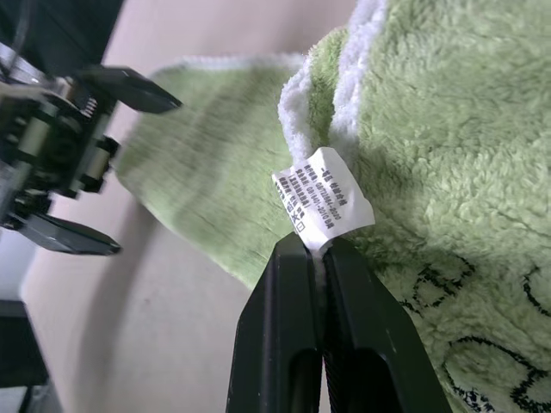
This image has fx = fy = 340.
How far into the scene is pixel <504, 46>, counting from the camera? approx. 6.9 cm
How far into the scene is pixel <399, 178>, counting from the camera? approx. 9.0 cm
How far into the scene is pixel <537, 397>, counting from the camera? approx. 6.9 cm
